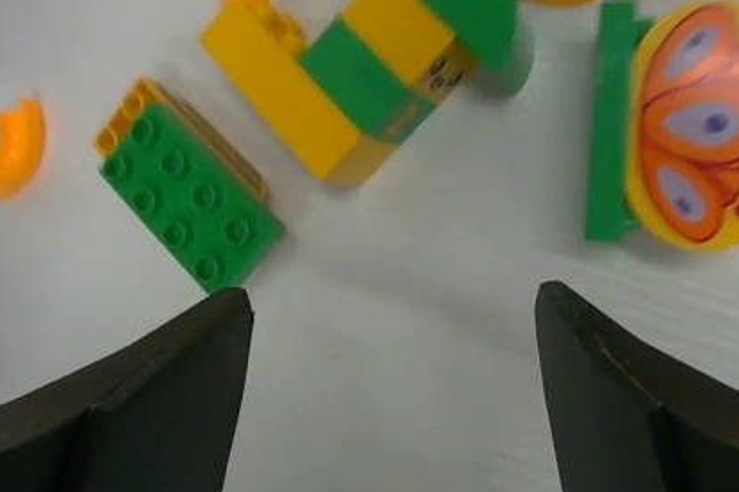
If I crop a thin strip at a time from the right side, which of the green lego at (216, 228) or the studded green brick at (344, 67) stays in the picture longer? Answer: The green lego.
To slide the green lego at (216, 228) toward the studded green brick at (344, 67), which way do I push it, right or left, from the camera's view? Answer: Right.
